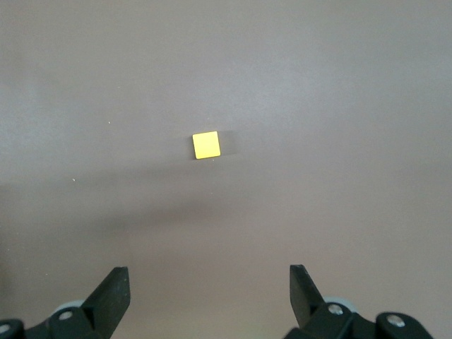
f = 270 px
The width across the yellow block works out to 5.0 centimeters.
